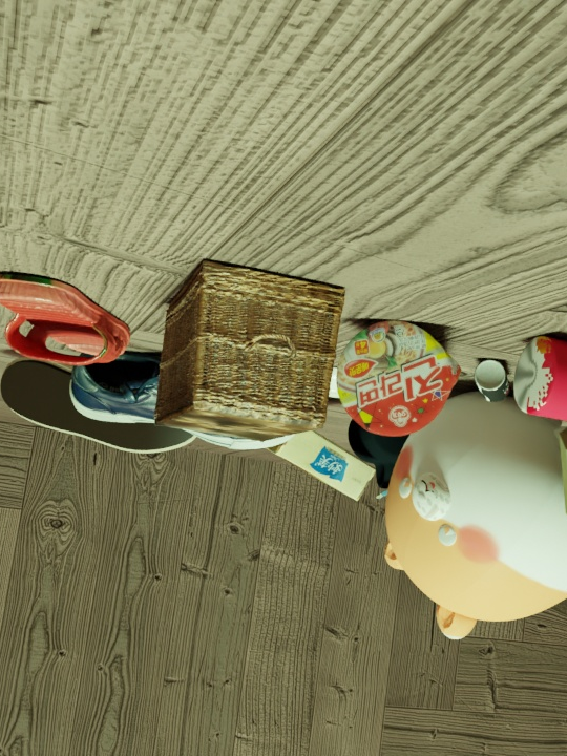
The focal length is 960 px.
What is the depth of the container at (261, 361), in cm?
80.1
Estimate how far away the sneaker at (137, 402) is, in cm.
118.6
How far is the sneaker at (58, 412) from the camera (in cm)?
133.7
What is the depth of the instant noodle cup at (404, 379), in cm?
88.3
